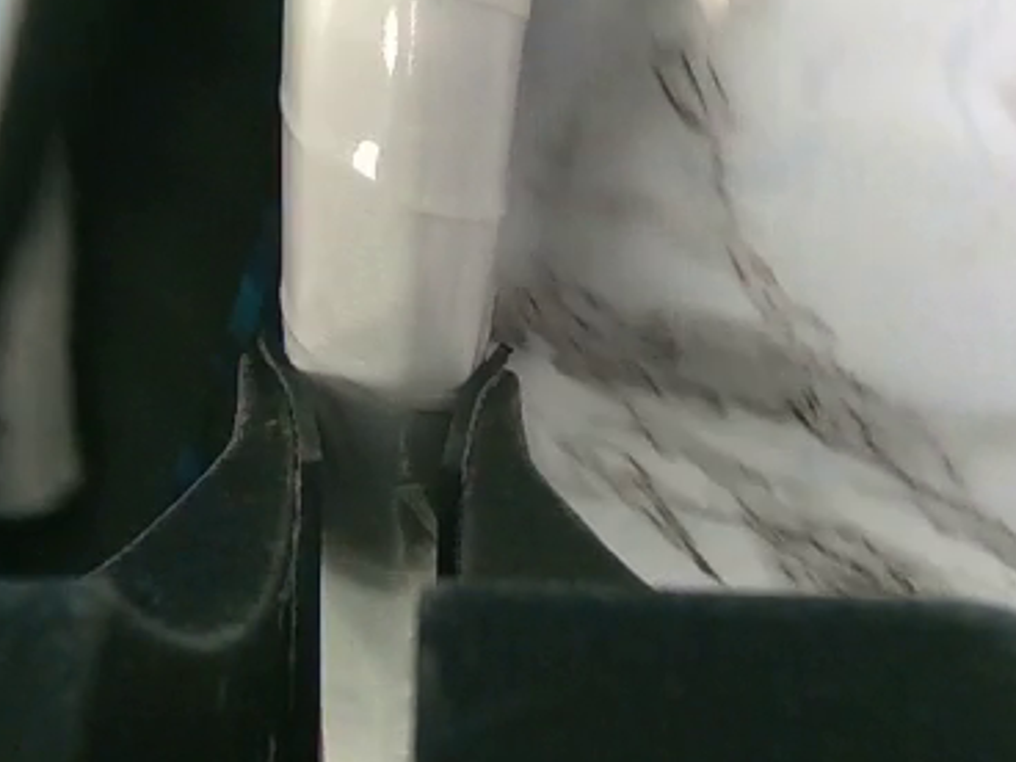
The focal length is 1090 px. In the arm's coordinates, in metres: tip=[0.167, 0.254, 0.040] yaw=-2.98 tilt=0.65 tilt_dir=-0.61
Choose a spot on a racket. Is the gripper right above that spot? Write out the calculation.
Racket: pixel (401, 106)
Where the gripper would land: (497, 305)
Gap right in the image: about 0.013 m, ignoring height (the point only appears left of the landing spot because of the viewpoint)
Gap up in the image: about 0.049 m
Image right, in the arm's axes = (cos(yaw), sin(yaw)) = (cos(-2.98), sin(-2.98)) = (-0.987, -0.161)
Image up, in the arm's axes = (-sin(yaw), cos(yaw)) = (0.161, -0.987)
Move = gap right * image right + gap up * image up = 0.013 * (-0.987, -0.161) + 0.049 * (0.161, -0.987) = (-0.005, -0.050) m
New position = tip + move = (0.167, 0.254) + (-0.005, -0.050) = (0.162, 0.204) m
Length of the move = sqrt((-0.005)^2 + (-0.050)^2) = 0.050 m
Lined up (within 0.02 m)? 0.050 >= 0.02, so no
